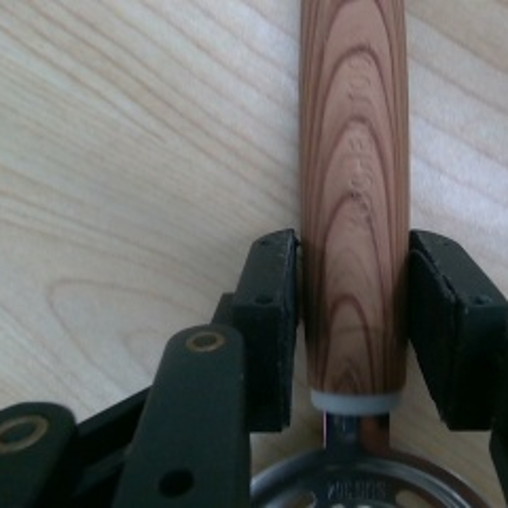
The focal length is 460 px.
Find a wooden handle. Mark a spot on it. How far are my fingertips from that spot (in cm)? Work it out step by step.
Where the fingertips would meet: at (361, 280), depth ≈ 11.2 cm
Wooden handle: at (354, 138), depth ≈ 8.5 cm
Ahead = object depth − fingertip depth = 8.5 − 11.2 = -2.7 cm
Right of the fingertips ≈ -0.3 cm
Down from the fingertips ≈ -2.8 cm
Straight-line distance = √(ahead² + right² + down²) = √((-2.7)² + (-0.3)² + (-2.8)²) = 3.9 cm
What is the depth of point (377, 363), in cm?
8.7
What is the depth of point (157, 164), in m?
0.108
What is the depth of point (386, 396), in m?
0.088
